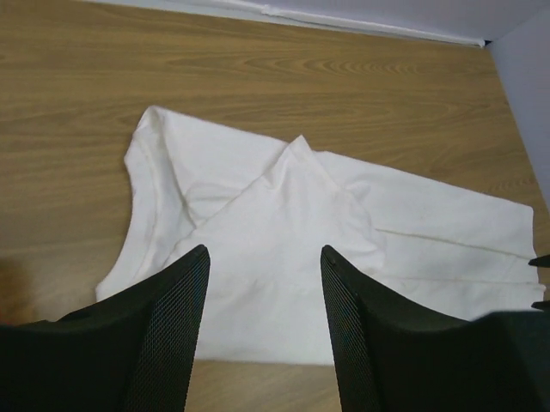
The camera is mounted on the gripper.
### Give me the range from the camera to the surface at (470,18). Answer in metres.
0.627

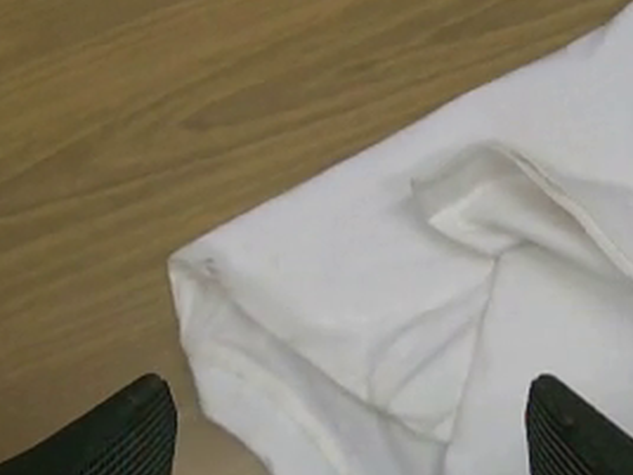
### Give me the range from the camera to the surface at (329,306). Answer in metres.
0.375

